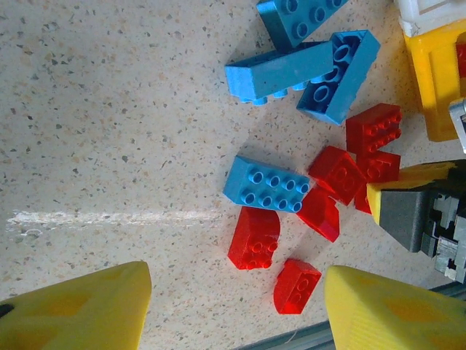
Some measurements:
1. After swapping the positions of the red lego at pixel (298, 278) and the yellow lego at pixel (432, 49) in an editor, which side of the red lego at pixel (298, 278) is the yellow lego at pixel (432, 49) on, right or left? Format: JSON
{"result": "left"}
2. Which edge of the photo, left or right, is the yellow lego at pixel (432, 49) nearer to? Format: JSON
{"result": "right"}
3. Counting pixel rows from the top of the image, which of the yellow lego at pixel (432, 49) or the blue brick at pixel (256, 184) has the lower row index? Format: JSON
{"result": "the yellow lego"}
